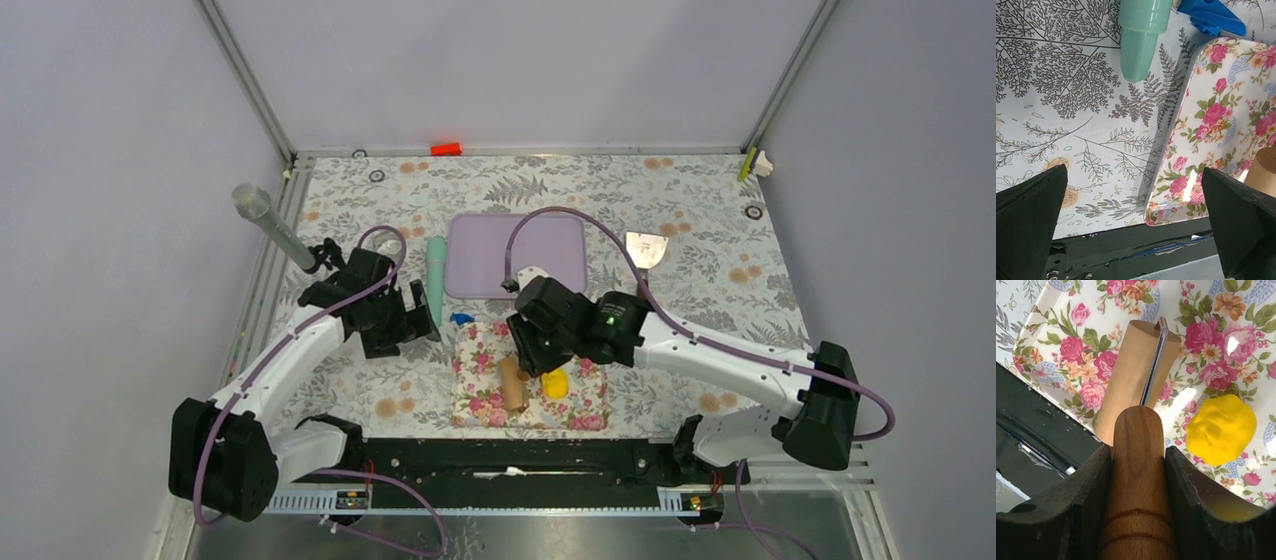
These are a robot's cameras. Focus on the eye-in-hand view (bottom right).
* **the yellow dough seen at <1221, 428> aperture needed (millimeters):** 46
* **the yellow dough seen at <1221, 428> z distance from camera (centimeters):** 22.6
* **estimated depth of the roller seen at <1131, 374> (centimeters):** 20.7
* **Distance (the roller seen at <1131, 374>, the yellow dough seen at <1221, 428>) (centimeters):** 8.0
